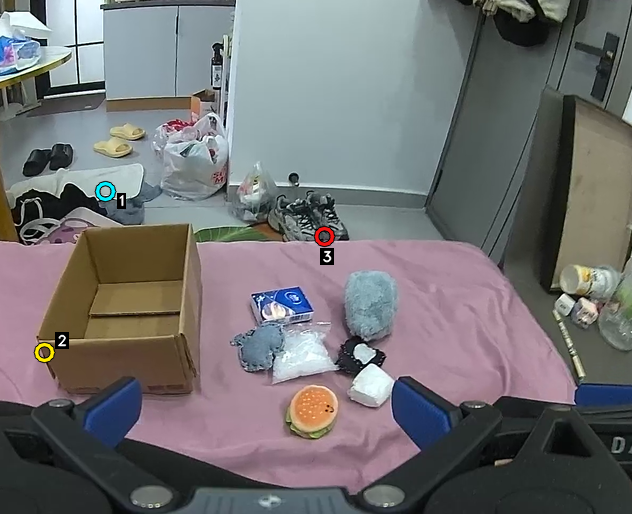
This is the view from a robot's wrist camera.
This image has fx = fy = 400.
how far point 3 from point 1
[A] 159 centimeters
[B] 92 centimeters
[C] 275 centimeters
[B] 92 centimeters
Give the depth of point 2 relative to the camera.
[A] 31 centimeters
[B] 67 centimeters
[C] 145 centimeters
[A] 31 centimeters
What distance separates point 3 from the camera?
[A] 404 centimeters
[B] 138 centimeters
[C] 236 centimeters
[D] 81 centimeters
[B] 138 centimeters
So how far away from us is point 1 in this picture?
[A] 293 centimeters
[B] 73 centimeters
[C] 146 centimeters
[C] 146 centimeters
